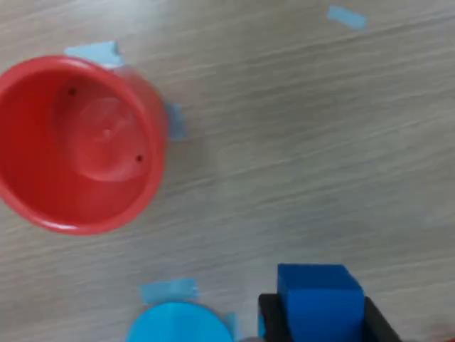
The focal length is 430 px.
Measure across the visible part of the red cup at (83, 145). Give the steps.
Real size: about 9.1 cm
Edges: (83, 60), (83, 234)
Size in the image = 234 - 60 = 174 px
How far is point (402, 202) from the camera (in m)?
0.303
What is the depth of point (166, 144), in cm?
29.7
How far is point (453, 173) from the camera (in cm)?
29.5
